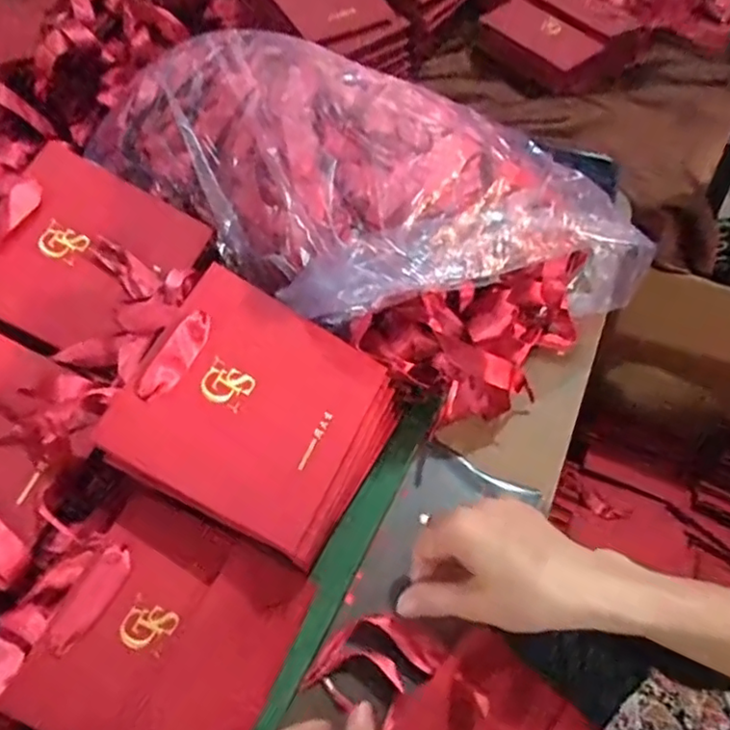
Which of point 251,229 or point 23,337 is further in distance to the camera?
point 251,229

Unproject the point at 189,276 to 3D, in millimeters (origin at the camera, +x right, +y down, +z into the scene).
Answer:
(-120, -60, 427)

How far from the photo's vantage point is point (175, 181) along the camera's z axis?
1.687ft

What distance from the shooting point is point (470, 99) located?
751 mm

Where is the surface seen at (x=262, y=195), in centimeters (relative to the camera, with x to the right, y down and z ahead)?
(-7.8, -12.8, 47.5)

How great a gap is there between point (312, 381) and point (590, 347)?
254 mm

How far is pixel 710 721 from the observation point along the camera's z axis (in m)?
0.47

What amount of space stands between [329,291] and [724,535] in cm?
62.4

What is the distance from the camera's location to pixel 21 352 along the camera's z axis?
0.42m

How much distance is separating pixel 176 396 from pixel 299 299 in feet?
0.36

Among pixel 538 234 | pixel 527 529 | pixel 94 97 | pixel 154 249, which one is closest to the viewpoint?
pixel 527 529

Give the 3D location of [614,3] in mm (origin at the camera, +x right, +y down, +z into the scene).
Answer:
(317, -459, 792)

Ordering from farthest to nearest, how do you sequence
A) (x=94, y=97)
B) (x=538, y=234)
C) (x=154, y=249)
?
(x=94, y=97) → (x=154, y=249) → (x=538, y=234)

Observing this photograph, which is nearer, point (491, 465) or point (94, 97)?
point (491, 465)

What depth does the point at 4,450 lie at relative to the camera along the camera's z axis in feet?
1.31

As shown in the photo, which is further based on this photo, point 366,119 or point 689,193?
point 689,193

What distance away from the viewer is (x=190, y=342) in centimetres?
39.5

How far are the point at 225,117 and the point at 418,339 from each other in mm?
238

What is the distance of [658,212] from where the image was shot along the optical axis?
65.0 centimetres

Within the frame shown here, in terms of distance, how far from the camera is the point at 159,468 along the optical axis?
36.9 cm

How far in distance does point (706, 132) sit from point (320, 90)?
0.49 meters

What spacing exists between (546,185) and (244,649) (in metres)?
0.38

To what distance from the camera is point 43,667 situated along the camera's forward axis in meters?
0.35
